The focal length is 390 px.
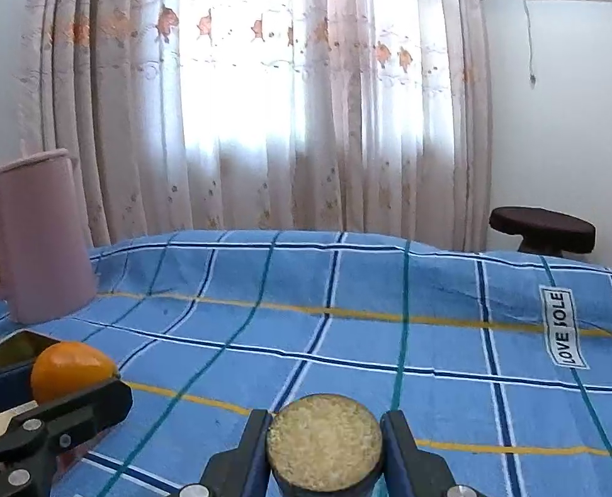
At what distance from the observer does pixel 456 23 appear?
6.063 ft

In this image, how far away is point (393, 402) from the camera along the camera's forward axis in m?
0.24

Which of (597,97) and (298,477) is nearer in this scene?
(298,477)

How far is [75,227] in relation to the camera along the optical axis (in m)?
0.45

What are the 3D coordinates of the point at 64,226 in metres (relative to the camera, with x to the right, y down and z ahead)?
(-0.312, -0.042, 0.432)

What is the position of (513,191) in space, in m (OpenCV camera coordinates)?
(1.304, -0.411, 2.206)

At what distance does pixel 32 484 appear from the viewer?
0.216ft

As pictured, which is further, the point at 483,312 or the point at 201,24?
the point at 201,24

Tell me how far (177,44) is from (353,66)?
72.9cm

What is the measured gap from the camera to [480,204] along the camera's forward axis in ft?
7.29

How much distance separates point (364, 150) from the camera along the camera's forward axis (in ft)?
5.23

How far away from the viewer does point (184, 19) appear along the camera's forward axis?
1033 mm

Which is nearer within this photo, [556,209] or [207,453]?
[207,453]

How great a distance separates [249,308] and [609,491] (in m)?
0.36

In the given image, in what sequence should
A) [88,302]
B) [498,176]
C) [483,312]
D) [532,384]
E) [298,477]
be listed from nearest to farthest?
[298,477] → [532,384] → [483,312] → [88,302] → [498,176]

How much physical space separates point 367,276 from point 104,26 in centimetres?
108.1

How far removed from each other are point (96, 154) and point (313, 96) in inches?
31.43

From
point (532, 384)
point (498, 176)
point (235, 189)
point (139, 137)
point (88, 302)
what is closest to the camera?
point (532, 384)

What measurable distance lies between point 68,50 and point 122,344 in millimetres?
942

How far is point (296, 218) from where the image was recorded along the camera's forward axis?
59.23 inches

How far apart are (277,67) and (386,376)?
1.29 meters

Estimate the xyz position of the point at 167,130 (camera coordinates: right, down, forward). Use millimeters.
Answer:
(-412, -370, 1081)

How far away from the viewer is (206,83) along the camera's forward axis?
115.1 centimetres
